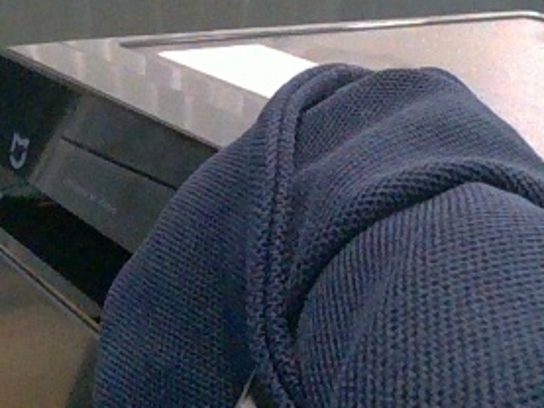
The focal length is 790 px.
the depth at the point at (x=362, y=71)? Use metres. 0.130 meters
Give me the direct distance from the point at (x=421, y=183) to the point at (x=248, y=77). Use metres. 0.315 meters
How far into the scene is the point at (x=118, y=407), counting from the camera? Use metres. 0.113 meters
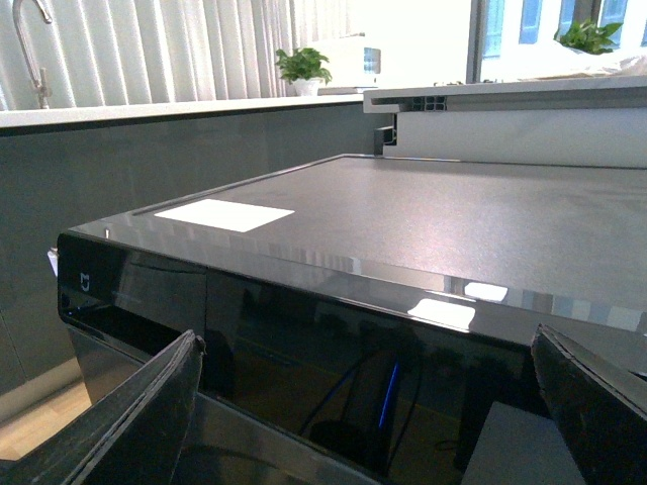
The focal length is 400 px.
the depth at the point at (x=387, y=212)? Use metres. 0.404 meters
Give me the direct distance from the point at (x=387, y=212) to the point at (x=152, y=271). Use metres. 0.224 meters
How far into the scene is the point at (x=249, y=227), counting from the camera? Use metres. 0.367 meters
